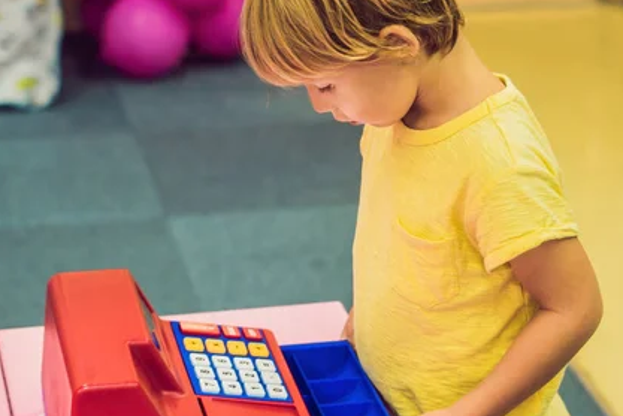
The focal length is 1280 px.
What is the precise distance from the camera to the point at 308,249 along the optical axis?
263cm

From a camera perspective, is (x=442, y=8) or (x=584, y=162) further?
(x=584, y=162)

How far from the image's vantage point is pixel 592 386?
217 centimetres

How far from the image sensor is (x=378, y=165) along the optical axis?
3.86ft

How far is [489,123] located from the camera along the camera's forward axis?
3.49ft

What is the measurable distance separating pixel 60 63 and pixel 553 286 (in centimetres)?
274

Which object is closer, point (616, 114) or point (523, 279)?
point (523, 279)

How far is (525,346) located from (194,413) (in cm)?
28

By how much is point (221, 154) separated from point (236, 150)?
44mm

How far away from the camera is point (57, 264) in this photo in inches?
99.7

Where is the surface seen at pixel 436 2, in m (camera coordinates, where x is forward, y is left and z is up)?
(1.02, -0.10, 0.16)

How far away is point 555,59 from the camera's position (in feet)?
12.0

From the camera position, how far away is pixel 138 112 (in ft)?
10.8

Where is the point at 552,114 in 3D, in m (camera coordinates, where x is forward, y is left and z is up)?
(3.29, -0.61, 0.24)

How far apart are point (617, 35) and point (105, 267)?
6.57 ft

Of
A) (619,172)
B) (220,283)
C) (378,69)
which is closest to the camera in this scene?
(378,69)

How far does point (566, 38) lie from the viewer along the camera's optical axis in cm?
383

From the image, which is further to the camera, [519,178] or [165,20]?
[165,20]

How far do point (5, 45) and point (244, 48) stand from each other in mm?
2306

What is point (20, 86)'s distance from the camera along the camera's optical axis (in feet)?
10.7

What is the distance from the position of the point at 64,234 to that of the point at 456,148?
171cm

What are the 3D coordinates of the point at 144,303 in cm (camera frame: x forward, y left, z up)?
(107, 14, -8)

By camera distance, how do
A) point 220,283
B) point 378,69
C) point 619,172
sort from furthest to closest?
point 619,172
point 220,283
point 378,69
